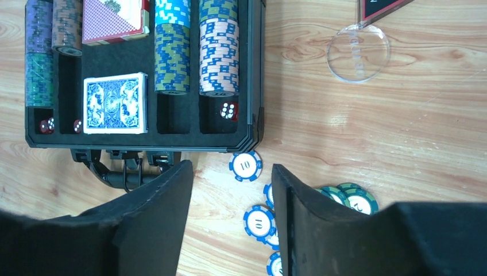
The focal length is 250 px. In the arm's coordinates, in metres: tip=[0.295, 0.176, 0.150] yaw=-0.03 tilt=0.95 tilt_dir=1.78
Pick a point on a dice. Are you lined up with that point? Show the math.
Dice: pixel (228, 110)
Where the gripper would land if lowered vertically: (275, 156)
Offset right in the picture: about -0.036 m
Offset up in the picture: about 0.048 m
Picture right, in the arm's axes = (cos(yaw), sin(yaw)) = (cos(-0.03), sin(-0.03)) = (1.000, -0.030)
Picture up, in the arm's axes = (-sin(yaw), cos(yaw)) = (0.030, 1.000)
Move = offset right * picture right + offset up * picture up = -0.036 * (1.000, -0.030) + 0.048 * (0.030, 1.000) = (-0.035, 0.049) m
Target = tip + move = (0.295, 0.176) + (-0.035, 0.049) = (0.260, 0.225) m
Length of the move = sqrt((-0.035)^2 + 0.049^2) = 0.060 m
Lined up (within 0.02 m)? 0.060 >= 0.02, so no
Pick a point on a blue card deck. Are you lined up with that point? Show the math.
Blue card deck: pixel (113, 97)
Where the gripper would land if lowered vertically: (275, 156)
Offset right in the picture: about -0.171 m
Offset up in the picture: about 0.068 m
Picture right, in the arm's axes = (cos(yaw), sin(yaw)) = (cos(-0.03), sin(-0.03)) = (1.000, -0.030)
Picture up, in the arm's axes = (-sin(yaw), cos(yaw)) = (0.030, 1.000)
Move = offset right * picture right + offset up * picture up = -0.171 * (1.000, -0.030) + 0.068 * (0.030, 1.000) = (-0.169, 0.073) m
Target = tip + move = (0.295, 0.176) + (-0.169, 0.073) = (0.126, 0.249) m
Length of the move = sqrt((-0.169)^2 + 0.073^2) = 0.184 m
Lined up (within 0.02 m)? 0.184 >= 0.02, so no
